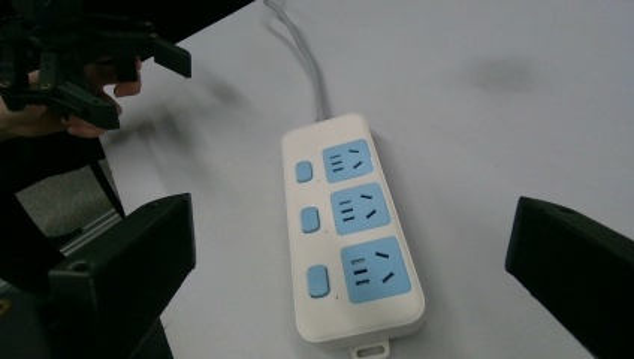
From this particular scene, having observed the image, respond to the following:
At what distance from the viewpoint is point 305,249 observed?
20.3 cm

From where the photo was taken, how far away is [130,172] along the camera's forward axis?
342mm

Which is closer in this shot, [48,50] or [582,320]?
[582,320]

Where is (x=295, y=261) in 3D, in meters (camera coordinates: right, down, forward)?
(-0.013, 0.051, 0.201)

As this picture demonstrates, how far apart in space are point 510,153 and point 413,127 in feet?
0.251

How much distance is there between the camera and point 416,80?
315 mm

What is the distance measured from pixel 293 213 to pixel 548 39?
28.9 centimetres

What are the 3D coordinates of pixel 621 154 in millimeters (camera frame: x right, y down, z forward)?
(205, -16, 217)

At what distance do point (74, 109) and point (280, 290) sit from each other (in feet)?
0.651

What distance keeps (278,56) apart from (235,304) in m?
0.304

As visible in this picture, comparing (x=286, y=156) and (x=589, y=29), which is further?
(x=589, y=29)

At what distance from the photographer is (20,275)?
433 millimetres

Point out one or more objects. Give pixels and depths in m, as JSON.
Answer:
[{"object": "strip", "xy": [344, 225], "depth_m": 0.206}]

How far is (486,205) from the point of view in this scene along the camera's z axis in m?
0.220

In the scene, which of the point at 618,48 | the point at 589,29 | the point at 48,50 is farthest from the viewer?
the point at 589,29

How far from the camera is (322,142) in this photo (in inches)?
10.02

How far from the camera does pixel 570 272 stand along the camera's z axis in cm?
7.3

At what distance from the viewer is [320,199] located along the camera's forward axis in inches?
8.78
